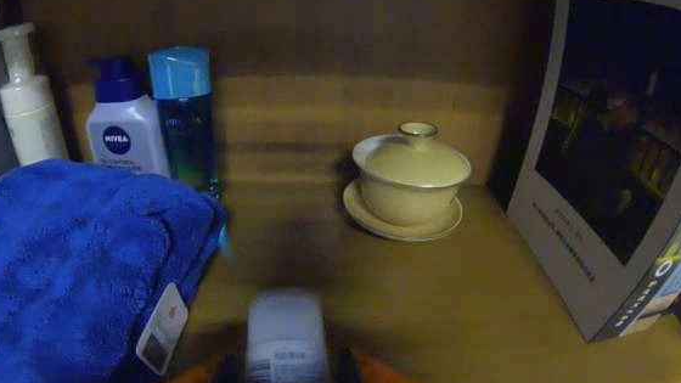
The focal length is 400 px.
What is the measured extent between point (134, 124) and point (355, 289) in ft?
0.664

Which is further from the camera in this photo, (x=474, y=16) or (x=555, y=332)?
(x=474, y=16)

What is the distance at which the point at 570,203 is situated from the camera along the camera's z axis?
9.74 inches

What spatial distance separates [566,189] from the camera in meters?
0.254

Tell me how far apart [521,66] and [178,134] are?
0.960 feet

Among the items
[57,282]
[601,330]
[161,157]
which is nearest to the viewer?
[57,282]

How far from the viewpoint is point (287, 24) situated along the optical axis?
0.282 meters

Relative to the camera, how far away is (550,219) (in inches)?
10.74

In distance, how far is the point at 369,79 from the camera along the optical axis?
315 millimetres

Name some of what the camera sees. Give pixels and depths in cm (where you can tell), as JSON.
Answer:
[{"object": "leaning book", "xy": [640, 140]}, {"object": "wooden countertop", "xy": [471, 322], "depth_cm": 23.0}, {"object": "blue towel", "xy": [58, 287], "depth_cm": 14.6}, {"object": "lidded cup", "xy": [410, 179], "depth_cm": 26.0}]

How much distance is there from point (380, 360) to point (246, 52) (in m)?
0.268

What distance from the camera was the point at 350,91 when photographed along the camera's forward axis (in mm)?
320

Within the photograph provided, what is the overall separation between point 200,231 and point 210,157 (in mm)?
89

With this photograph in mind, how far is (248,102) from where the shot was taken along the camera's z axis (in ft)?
1.043

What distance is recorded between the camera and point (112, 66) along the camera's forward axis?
0.781 feet

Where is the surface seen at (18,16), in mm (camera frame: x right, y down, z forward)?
(-274, -185, 232)

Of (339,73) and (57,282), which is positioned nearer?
(57,282)

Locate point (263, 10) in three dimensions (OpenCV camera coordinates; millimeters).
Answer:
(-54, -160, 272)
